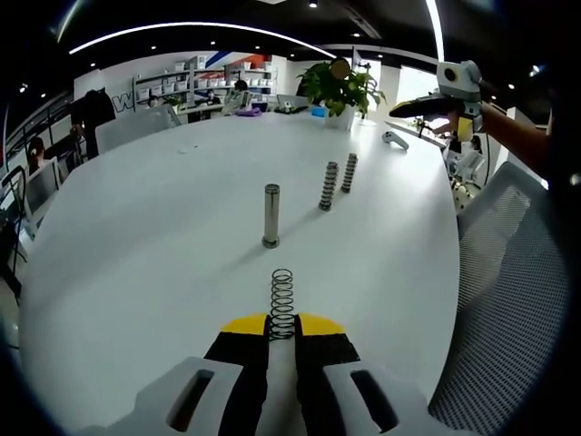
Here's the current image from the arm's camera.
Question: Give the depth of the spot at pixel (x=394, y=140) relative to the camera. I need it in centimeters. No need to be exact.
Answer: 68 centimeters

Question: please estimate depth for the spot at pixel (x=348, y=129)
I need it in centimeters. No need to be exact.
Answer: 80 centimeters

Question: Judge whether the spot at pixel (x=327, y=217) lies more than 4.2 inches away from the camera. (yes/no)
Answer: yes

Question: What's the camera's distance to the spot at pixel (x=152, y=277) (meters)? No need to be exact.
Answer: 0.14 meters

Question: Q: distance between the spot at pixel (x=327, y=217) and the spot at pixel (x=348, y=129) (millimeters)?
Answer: 779 millimeters

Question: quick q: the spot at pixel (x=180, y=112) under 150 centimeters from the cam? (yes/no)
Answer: no

